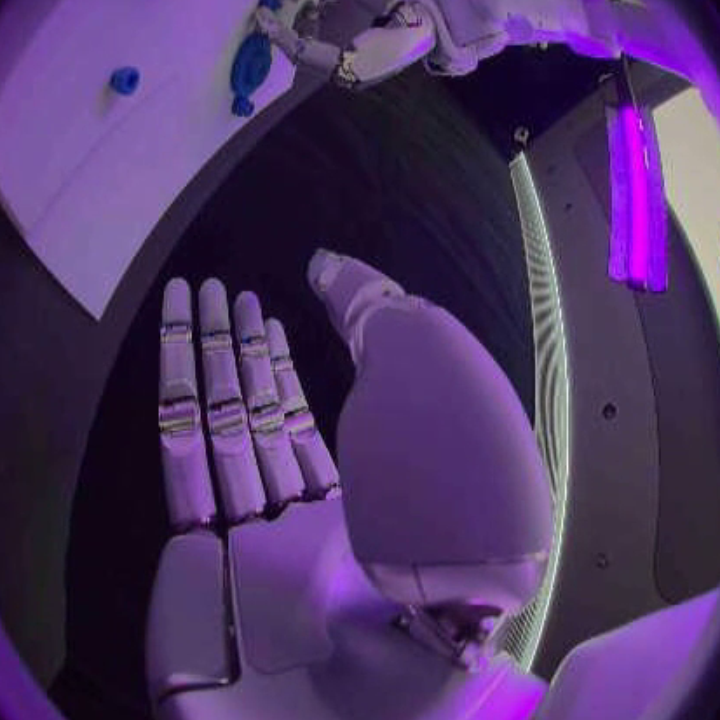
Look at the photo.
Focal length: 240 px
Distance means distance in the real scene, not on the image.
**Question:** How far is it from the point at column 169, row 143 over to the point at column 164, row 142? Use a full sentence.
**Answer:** The point at column 169, row 143 and the point at column 164, row 142 are 0.4in apart.

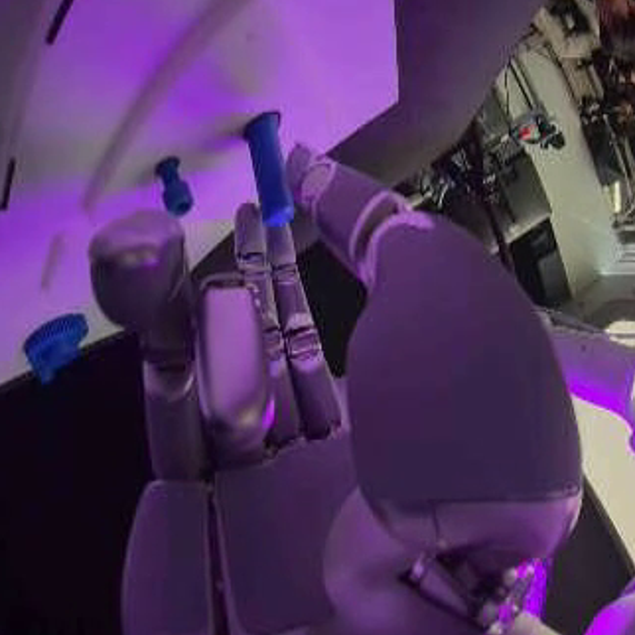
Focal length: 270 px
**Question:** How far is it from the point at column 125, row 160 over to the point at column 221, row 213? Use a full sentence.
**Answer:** The point at column 125, row 160 and the point at column 221, row 213 are 4.7in apart.

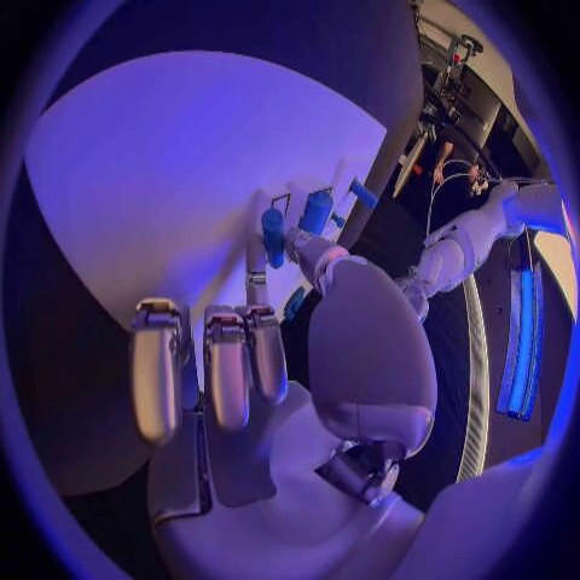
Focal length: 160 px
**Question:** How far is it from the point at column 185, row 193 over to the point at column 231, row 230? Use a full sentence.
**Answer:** The point at column 185, row 193 and the point at column 231, row 230 are 1.7in apart.

